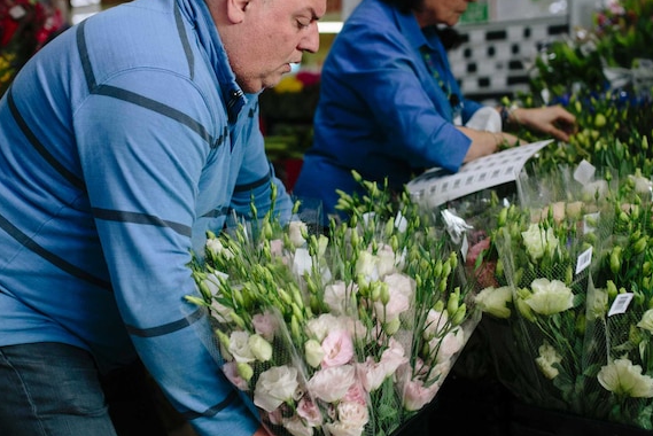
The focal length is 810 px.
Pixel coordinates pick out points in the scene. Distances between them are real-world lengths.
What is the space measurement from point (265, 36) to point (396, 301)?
16.0 inches

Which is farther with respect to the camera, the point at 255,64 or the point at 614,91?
the point at 614,91

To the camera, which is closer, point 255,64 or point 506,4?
point 255,64

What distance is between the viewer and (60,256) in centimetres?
111

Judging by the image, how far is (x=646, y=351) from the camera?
42.2 inches

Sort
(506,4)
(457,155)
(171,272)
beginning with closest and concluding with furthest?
(171,272), (457,155), (506,4)

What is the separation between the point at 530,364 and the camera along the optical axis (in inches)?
45.2

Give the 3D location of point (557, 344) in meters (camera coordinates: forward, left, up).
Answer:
(1.11, -0.32, -0.17)

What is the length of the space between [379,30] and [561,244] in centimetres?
95

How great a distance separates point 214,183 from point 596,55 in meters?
1.62

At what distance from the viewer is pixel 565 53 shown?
242 cm

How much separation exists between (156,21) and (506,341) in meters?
0.67

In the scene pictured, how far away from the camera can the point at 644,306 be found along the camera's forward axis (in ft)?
3.45

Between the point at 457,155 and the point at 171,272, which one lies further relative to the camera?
the point at 457,155

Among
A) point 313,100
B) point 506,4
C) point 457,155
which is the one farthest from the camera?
point 506,4

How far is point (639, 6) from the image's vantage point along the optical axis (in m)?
2.56

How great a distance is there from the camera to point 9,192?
1.10m

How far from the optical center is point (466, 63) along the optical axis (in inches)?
201

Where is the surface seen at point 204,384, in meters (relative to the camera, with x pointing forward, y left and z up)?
(0.99, 0.15, -0.20)

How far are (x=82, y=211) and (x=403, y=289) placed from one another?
1.47 feet

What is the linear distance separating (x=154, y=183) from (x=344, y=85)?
3.56 feet

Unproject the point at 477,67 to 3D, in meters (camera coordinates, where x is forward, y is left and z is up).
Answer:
(5.07, -0.96, 0.95)

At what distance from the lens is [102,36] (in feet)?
3.40
